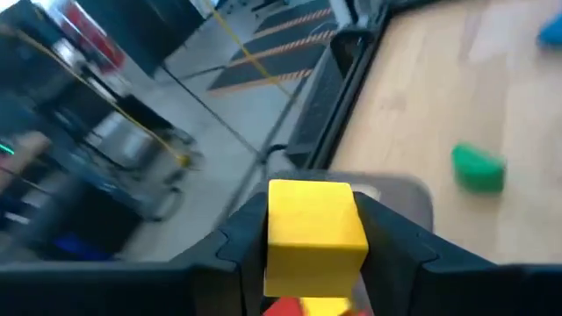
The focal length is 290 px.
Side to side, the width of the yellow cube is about 0.030 m.
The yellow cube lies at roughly 0.086 m from the camera.
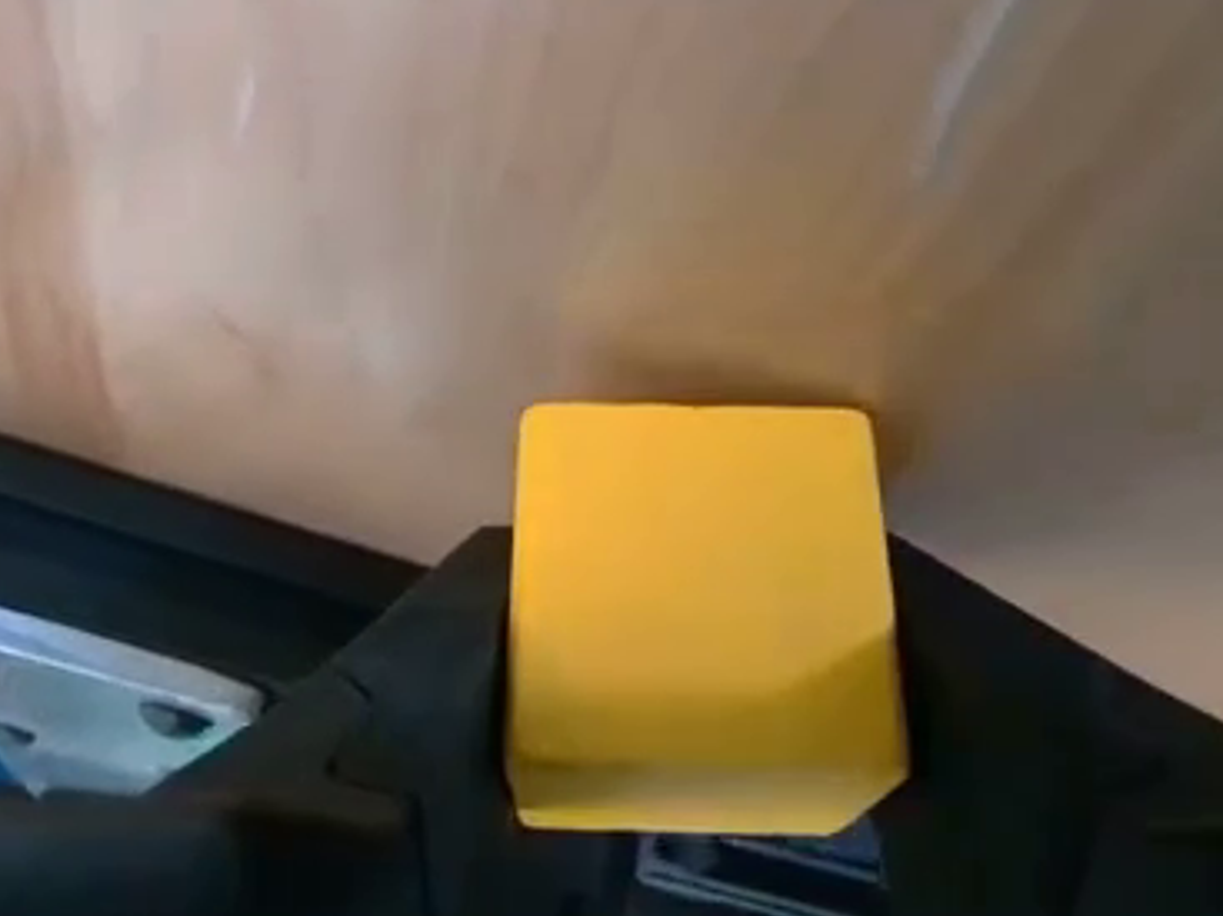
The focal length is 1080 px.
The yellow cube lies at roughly 0.082 m from the camera.
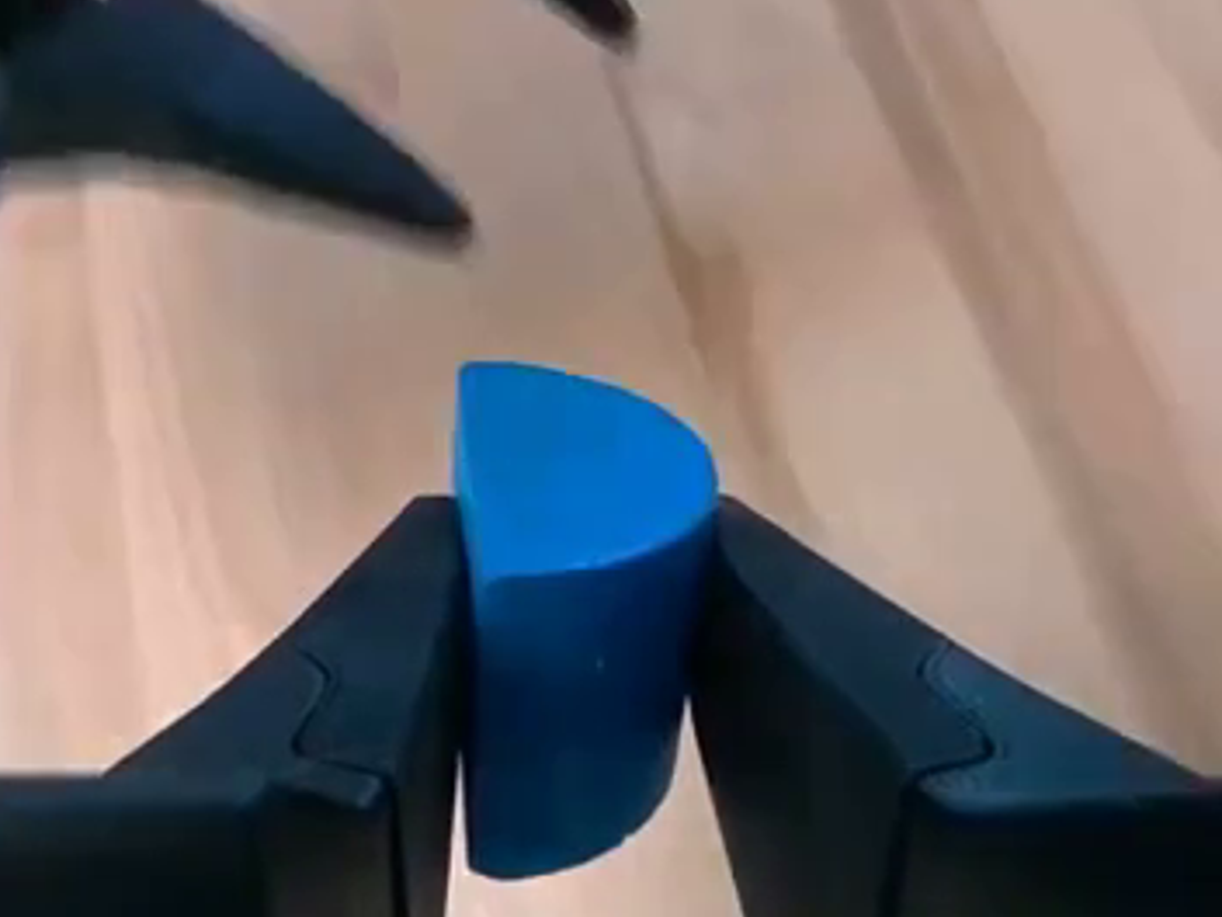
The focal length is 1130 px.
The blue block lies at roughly 0.085 m from the camera.
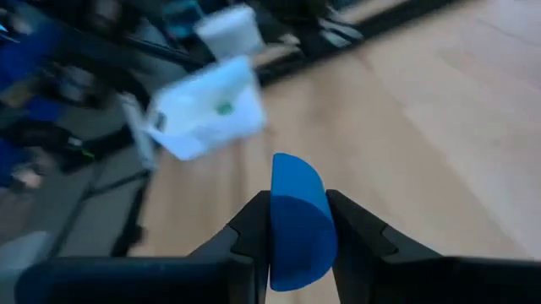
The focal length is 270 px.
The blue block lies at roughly 0.077 m from the camera.
